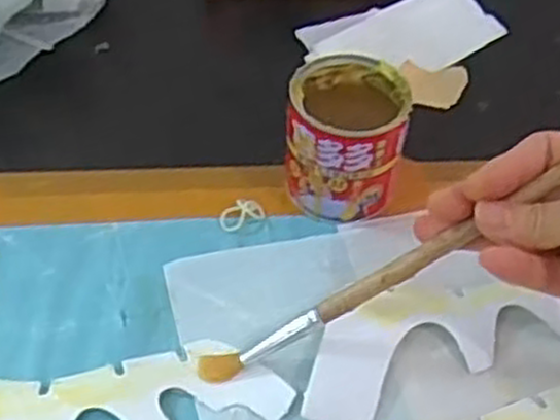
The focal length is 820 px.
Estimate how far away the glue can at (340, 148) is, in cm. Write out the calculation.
Edge pixels: (348, 54), (348, 222)
Real size: about 9.4 cm
Size in the image = 222 - 54 = 168 px
Distance from the camera = focal length * real size / size in the image = 820 * 9.4 / 168 = 45.9 cm
